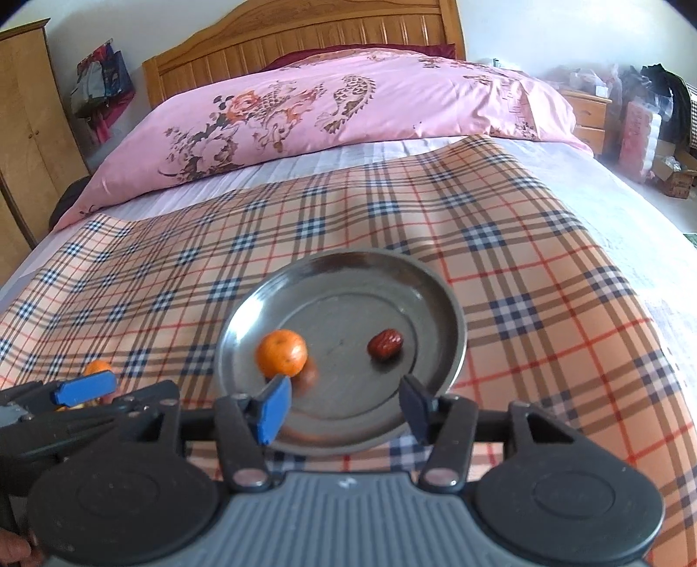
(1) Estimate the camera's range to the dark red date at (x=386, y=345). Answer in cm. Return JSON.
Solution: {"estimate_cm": 25.6}
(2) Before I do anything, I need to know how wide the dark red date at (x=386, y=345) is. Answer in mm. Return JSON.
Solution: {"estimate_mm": 30}
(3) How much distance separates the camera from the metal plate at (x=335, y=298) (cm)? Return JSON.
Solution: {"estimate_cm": 32.3}
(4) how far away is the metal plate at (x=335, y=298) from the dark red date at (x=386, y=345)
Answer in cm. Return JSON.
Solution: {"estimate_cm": 8.8}
